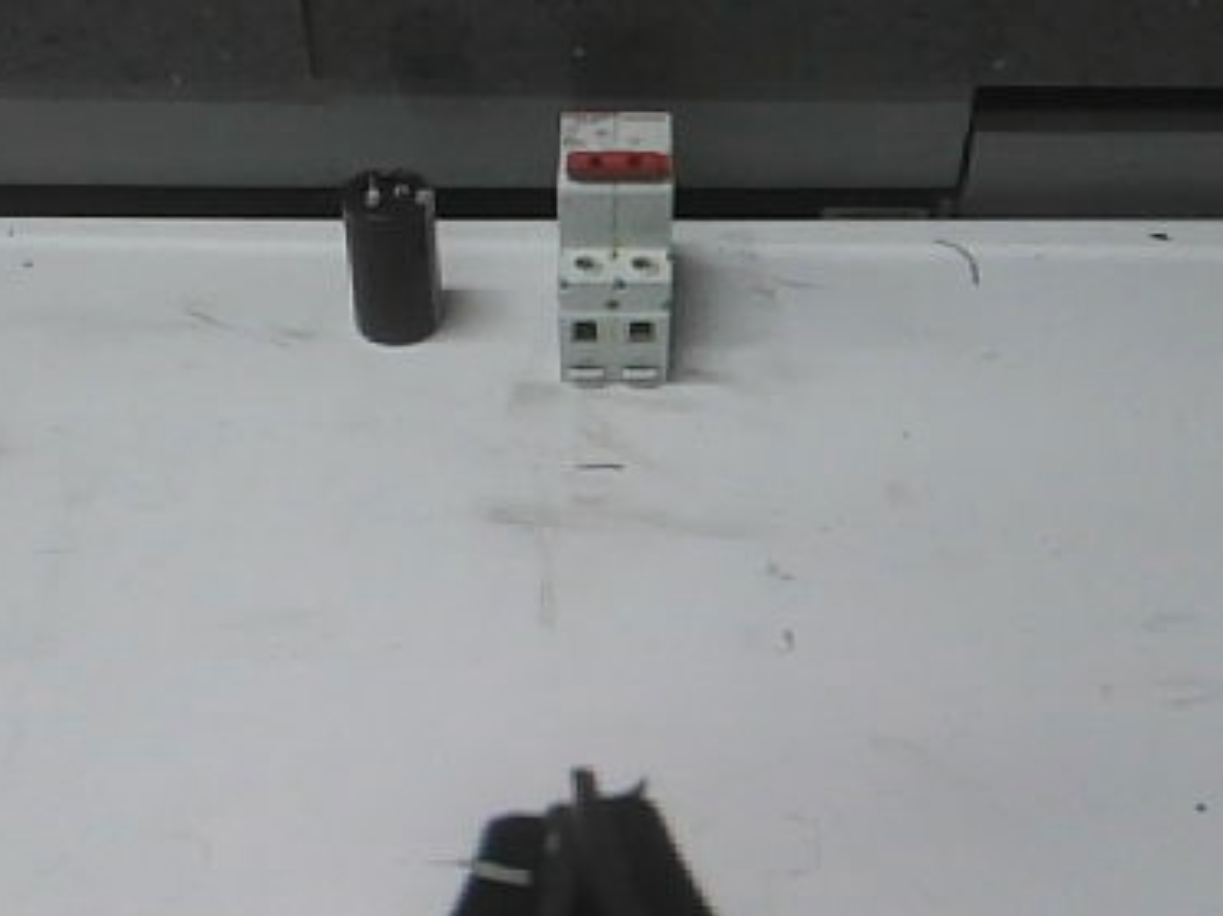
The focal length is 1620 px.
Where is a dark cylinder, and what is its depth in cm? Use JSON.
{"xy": [387, 205], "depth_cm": 50.6}
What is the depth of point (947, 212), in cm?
58.9
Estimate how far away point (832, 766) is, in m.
0.408
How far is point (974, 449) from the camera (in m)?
0.494
